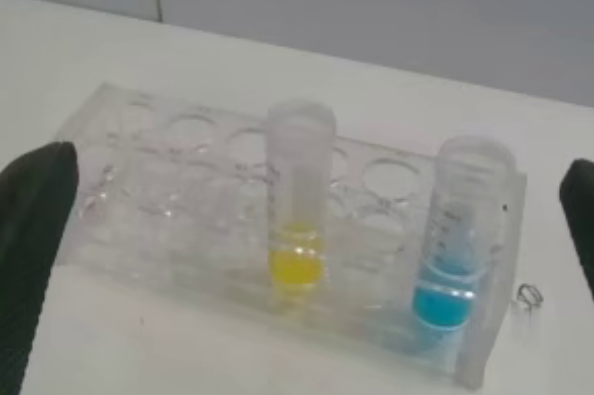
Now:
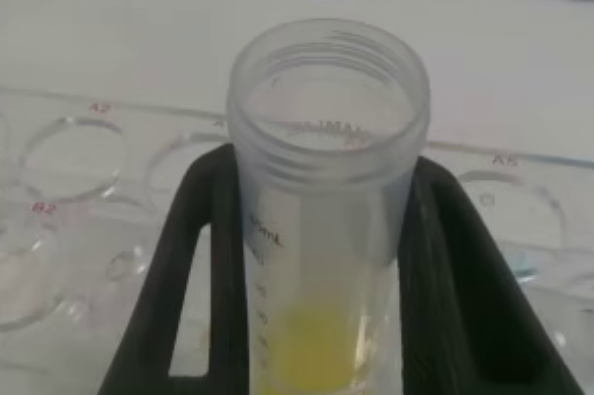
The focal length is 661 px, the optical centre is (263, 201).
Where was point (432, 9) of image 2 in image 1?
[404, 82]
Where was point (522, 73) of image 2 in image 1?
[451, 126]
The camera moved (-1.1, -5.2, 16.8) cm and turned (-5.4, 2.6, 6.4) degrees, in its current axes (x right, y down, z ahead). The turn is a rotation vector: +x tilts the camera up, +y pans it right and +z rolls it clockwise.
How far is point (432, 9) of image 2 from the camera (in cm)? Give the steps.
Same point in image 1: (404, 82)
Lens distortion: small
With the camera's turn undone = (404, 82) rotated by (5.4, -2.6, -6.4) degrees = (358, 4)
Parallax in x = 358 − 432 = -74 px
Pixels from centre = 358 − 263 = 95 px
Depth = (focal length × move right − pixels from centre × move ahead) / parallax = (661 × (-1.1) − 95 × 16.8) / (-74) = (-727.1 − 1596) / (-74) = -2323.1 / (-74) = 31.4 cm
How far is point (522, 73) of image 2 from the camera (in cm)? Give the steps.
Same point in image 1: (451, 126)
Lens distortion: small
With the camera's turn undone = (451, 126) rotated by (5.4, -2.6, -6.4) degrees = (409, 44)
Parallax in x = 409 − 522 = -113 px
Pixels from centre = 409 − 263 = 146 px
Depth = (focal length × move right − pixels from centre × move ahead) / parallax = (661 × (-1.1) − 146 × 16.8) / (-113) = (-727.1 − 2452.8) / (-113) = -3179.9 / (-113) = 28.1 cm
